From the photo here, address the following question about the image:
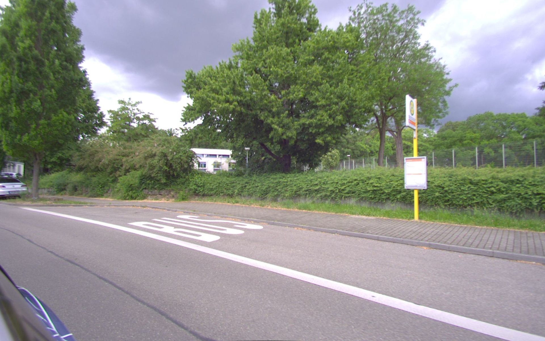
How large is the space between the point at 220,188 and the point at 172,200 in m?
2.63

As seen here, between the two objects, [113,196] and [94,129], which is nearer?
[113,196]

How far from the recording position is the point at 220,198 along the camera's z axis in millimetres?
14497

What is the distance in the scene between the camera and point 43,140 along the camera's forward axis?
50.2ft

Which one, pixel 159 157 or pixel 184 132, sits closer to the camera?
pixel 159 157

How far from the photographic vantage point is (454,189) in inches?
333

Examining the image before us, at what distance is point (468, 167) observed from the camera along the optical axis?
932 centimetres

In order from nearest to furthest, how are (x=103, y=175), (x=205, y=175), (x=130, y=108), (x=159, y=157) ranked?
1. (x=159, y=157)
2. (x=205, y=175)
3. (x=103, y=175)
4. (x=130, y=108)

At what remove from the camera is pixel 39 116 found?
14866mm

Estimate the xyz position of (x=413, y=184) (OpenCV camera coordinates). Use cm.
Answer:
(415, 42, 812)

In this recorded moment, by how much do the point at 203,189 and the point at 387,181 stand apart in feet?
29.6

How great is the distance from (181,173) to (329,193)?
8.24 metres

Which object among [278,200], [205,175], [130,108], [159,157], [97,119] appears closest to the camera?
[278,200]

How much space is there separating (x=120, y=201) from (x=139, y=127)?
4412 centimetres

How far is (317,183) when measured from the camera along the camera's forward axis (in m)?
11.7

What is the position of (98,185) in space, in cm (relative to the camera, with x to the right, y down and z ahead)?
(-1075, 100, 1797)

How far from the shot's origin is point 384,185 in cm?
990

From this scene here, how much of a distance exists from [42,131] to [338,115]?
1518cm

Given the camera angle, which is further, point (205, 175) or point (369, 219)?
point (205, 175)

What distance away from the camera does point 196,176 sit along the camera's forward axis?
49.3 feet

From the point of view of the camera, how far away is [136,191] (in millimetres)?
15512

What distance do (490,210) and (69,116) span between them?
19.2m

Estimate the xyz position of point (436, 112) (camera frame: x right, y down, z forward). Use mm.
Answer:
(9693, -3180, 16361)
